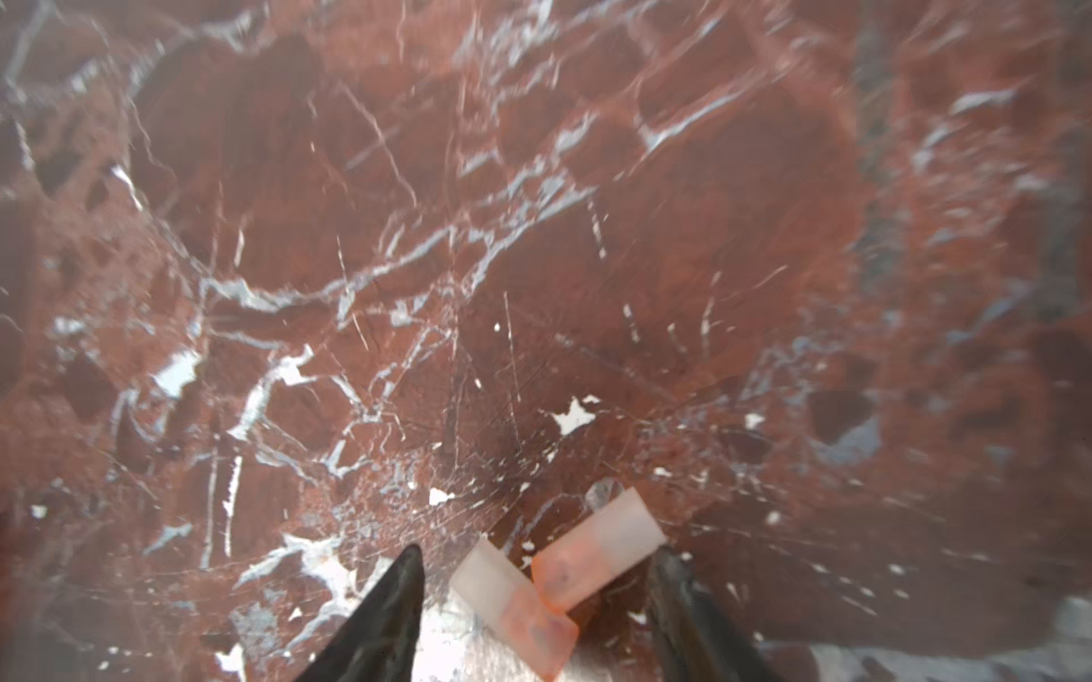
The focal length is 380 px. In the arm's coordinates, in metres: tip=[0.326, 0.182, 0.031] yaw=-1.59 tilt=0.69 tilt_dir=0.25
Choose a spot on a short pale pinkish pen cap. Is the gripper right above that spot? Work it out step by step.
Short pale pinkish pen cap: at (620, 533)
Spot straight below the gripper: (539, 543)
Error right in the image: about 0.023 m
Error up in the image: about 0.004 m
Image right, in the arm's axes = (cos(yaw), sin(yaw)) = (cos(-1.59), sin(-1.59)) = (-0.019, -1.000)
Image up, in the arm's axes = (-sin(yaw), cos(yaw)) = (1.000, -0.019)
Move = error right * image right + error up * image up = 0.023 * (-0.019, -1.000) + 0.004 * (1.000, -0.019) = (0.004, -0.023) m
Goal = tip + move = (0.326, 0.182) + (0.004, -0.023) = (0.330, 0.159) m
Distance to move = sqrt(0.004^2 + (-0.023)^2) = 0.023 m
Lined up (within 0.02 m)? 0.023 >= 0.02, so no
